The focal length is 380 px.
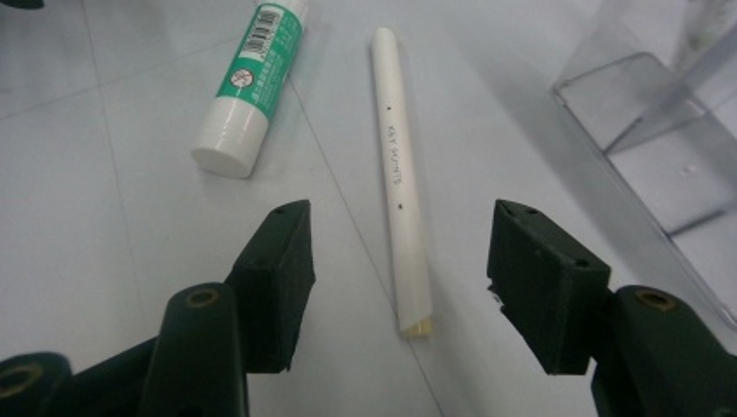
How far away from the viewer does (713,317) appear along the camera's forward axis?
0.140 meters

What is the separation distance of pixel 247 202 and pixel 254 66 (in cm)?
5.9

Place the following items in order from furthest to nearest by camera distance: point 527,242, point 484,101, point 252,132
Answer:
point 484,101 > point 252,132 > point 527,242

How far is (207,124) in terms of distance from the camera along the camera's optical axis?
0.501ft

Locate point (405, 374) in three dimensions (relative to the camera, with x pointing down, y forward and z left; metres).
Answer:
(0.061, 0.137, -0.014)

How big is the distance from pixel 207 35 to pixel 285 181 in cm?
10.3

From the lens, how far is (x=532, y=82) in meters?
0.183

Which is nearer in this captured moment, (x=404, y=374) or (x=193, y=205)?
(x=404, y=374)

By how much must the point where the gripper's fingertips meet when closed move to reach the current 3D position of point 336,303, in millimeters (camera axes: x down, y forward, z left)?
(31, 35, 21)

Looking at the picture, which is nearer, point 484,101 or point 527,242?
point 527,242

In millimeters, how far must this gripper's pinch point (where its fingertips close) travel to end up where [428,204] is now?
53

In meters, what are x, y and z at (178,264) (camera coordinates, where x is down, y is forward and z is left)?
(0.024, 0.156, 0.079)

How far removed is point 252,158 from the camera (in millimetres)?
160

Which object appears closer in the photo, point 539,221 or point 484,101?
point 539,221

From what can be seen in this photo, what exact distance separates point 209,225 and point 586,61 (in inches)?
6.96

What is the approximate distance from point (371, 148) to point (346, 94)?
0.108 feet

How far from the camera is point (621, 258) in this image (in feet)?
0.489

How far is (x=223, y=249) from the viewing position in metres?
0.158

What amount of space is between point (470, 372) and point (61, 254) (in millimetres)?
174

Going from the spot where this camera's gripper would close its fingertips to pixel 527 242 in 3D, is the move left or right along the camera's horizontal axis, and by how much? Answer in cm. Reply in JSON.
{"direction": "right", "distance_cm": 2.6}

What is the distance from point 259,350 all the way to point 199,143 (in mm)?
103

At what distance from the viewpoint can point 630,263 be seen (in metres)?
0.148

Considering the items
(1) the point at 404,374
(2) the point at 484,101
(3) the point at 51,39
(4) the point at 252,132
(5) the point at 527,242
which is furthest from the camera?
(3) the point at 51,39

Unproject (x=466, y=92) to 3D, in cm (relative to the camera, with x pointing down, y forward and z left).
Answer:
(-5.5, 18.2, -4.8)

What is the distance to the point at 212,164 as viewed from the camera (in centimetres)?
16.0

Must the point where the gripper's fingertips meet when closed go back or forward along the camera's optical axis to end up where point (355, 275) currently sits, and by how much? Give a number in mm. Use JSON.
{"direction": "forward", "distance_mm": 39}

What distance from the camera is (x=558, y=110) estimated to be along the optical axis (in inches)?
6.94
